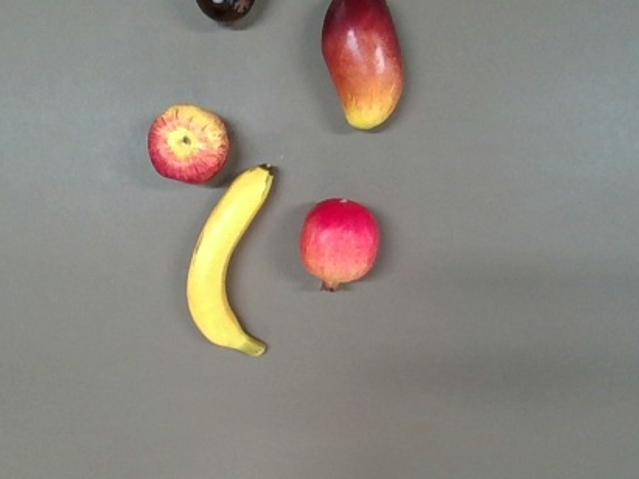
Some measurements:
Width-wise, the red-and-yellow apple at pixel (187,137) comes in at 7.3 cm.
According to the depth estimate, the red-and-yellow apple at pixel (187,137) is 53.8 cm from the camera.
